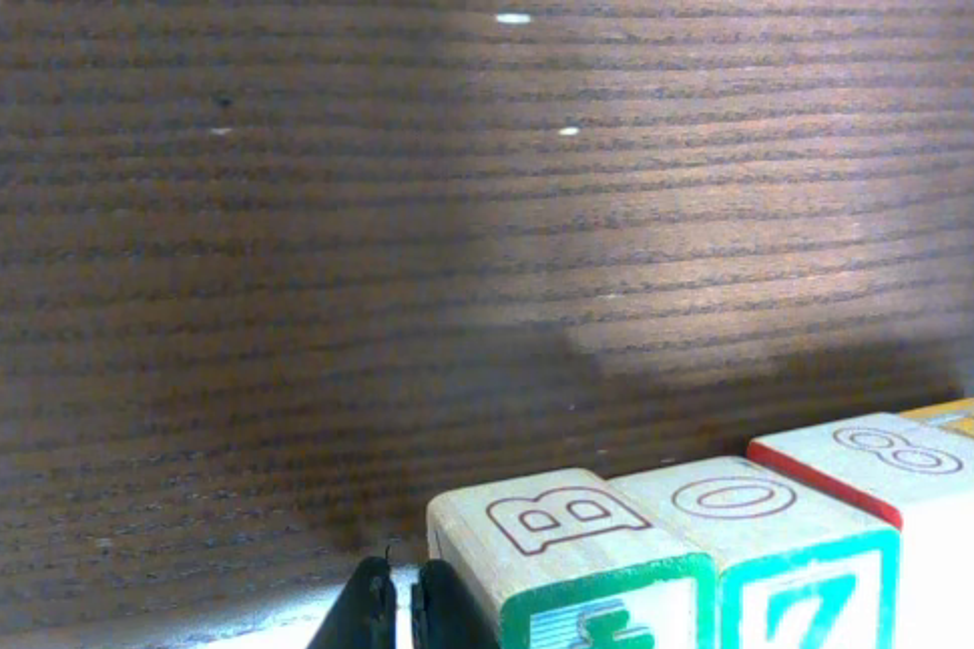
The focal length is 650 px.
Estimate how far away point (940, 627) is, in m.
0.096
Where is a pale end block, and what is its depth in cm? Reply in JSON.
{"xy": [591, 585], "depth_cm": 7.8}
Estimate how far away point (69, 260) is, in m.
0.083
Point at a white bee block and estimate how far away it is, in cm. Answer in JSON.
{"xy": [948, 485], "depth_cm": 9.5}
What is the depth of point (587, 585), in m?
0.078
